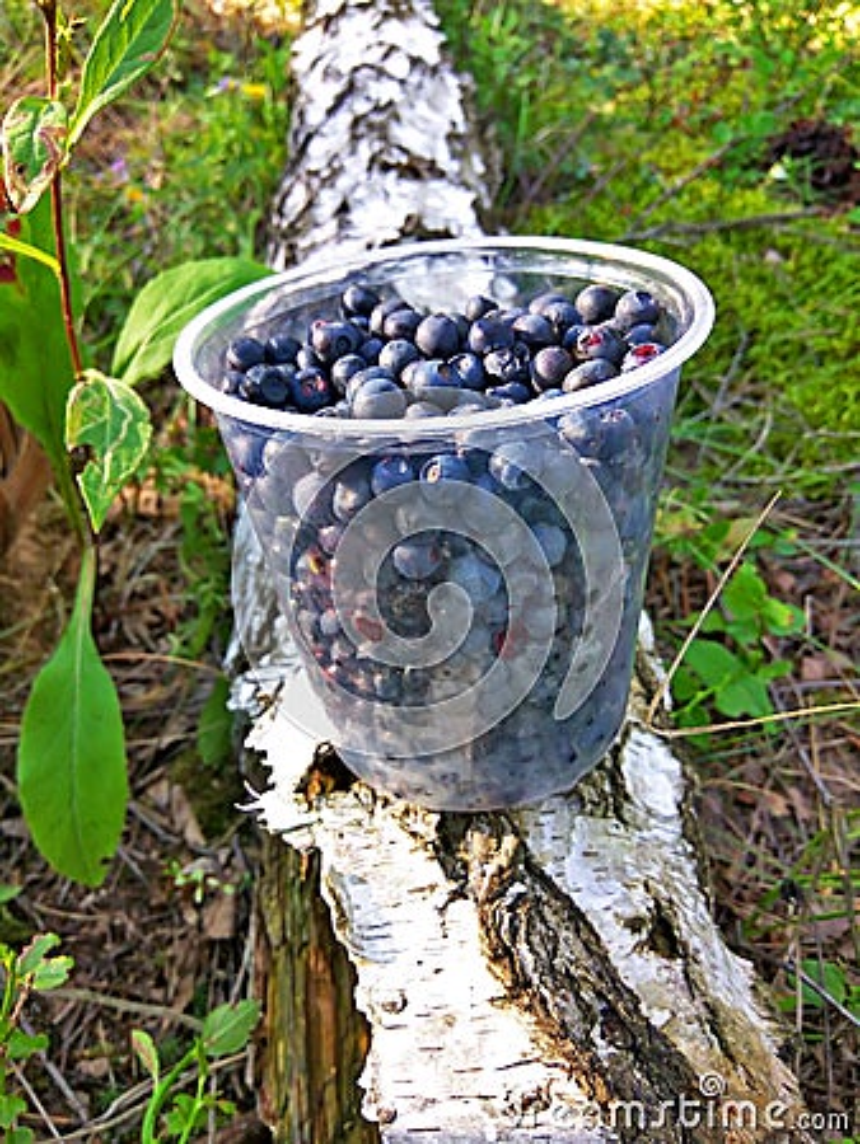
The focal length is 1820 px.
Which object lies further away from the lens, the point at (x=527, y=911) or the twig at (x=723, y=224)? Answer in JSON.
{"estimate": "twig at (x=723, y=224)"}
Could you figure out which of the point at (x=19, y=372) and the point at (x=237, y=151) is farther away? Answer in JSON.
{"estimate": "point at (x=237, y=151)"}
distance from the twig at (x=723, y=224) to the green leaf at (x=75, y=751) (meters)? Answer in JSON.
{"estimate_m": 0.312}
